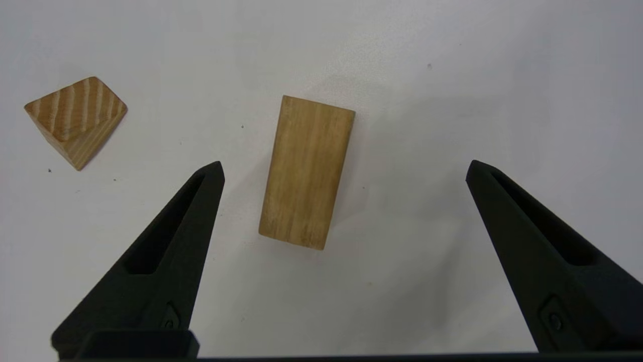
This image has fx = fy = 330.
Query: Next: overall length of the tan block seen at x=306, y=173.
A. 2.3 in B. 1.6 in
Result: A.
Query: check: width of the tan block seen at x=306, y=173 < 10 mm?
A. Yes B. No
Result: B.
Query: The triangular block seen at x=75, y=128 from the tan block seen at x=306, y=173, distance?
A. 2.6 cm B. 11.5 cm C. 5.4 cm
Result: B.
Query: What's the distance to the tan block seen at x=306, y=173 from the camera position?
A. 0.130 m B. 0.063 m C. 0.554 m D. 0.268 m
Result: A.
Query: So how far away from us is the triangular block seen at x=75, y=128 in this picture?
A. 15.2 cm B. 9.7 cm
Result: A.
